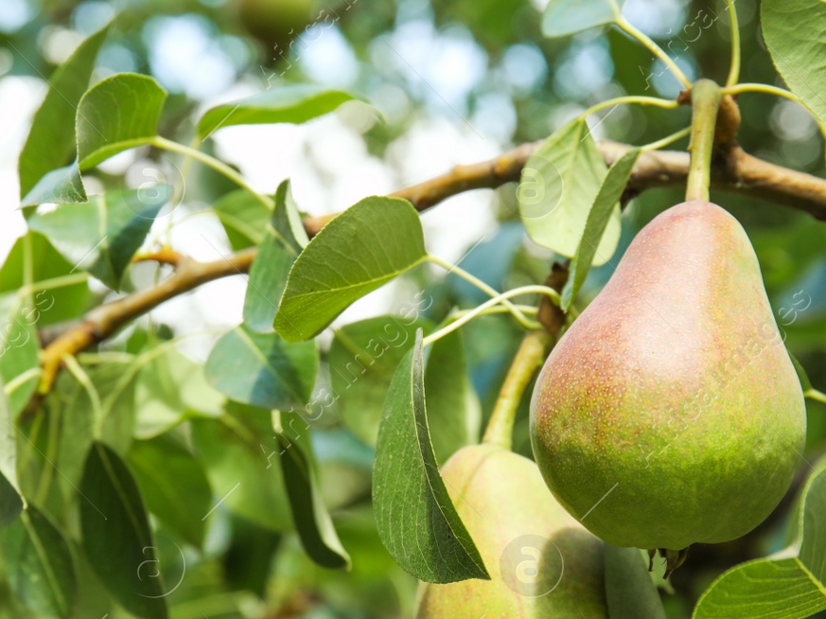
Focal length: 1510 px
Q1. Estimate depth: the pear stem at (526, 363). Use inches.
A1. Roughly 16.7 in.

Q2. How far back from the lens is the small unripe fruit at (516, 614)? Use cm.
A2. Roughly 37.3 cm.

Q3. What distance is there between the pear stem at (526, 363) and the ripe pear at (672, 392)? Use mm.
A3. Roughly 85 mm.

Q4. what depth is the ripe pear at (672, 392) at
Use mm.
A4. Roughly 343 mm.

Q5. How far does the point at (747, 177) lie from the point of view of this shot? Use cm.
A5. Roughly 43.4 cm.

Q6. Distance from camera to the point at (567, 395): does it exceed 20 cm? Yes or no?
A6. Yes.

